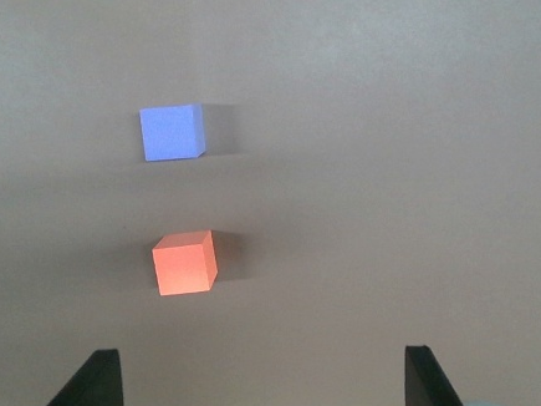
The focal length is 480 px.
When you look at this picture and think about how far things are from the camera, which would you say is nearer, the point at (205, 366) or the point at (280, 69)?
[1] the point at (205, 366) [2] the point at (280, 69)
2
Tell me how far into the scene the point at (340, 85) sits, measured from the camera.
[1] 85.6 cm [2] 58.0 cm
2
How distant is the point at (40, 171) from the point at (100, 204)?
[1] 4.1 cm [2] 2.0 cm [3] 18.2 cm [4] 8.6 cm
4
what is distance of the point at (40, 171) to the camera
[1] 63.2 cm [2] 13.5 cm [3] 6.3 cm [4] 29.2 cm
1
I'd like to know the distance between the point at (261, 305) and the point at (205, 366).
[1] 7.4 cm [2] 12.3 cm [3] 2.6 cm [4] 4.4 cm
2
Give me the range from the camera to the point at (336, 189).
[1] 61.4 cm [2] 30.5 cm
1
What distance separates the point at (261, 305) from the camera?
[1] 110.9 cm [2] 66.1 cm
2
